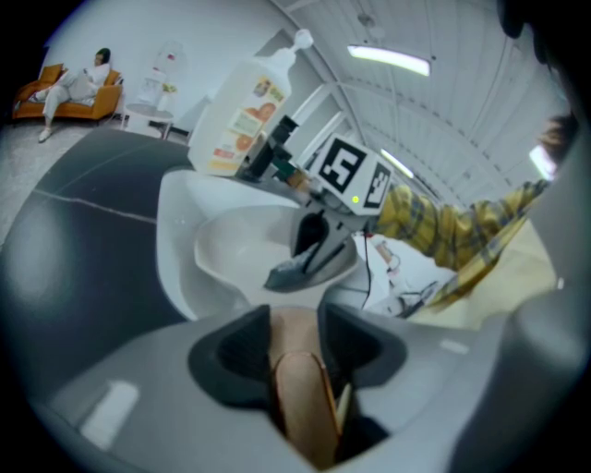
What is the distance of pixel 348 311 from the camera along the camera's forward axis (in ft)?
0.25

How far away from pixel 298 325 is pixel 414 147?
421.9cm

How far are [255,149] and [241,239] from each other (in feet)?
4.00

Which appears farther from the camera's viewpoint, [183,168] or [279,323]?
[183,168]

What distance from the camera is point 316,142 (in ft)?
11.31

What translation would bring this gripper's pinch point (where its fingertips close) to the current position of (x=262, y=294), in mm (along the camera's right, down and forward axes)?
(-42, 5, 22)

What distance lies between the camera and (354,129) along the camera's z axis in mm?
3484

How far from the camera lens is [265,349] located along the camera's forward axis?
0.08 meters

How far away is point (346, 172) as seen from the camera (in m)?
0.14

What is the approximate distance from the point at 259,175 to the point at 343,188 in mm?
286

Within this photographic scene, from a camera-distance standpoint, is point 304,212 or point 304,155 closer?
point 304,212

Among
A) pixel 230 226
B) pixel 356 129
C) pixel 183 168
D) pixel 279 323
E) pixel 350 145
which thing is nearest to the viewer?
pixel 279 323

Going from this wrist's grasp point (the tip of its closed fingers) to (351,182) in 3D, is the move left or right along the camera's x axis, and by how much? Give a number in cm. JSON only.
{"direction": "right", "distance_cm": 5.0}

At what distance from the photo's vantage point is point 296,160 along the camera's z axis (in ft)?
12.25

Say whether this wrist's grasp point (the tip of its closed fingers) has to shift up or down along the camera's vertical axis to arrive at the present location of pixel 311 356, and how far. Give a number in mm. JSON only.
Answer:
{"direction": "down", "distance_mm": 30}

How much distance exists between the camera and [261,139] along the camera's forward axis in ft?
3.61

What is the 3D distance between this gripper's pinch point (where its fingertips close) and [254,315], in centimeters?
4.9

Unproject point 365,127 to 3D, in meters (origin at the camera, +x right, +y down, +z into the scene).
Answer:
(1.998, -3.213, 3.193)

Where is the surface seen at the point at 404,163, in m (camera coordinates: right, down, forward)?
(3.041, -2.070, 3.100)

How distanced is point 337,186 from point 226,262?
24.5 centimetres

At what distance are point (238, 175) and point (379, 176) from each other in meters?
0.32

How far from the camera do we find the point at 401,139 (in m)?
2.54

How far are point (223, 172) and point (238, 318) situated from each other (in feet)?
0.92

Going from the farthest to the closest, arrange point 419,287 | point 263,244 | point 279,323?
point 419,287
point 263,244
point 279,323

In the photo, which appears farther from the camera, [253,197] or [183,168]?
[253,197]

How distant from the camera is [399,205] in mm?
198

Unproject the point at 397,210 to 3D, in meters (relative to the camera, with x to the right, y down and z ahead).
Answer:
(0.168, -0.044, 0.200)
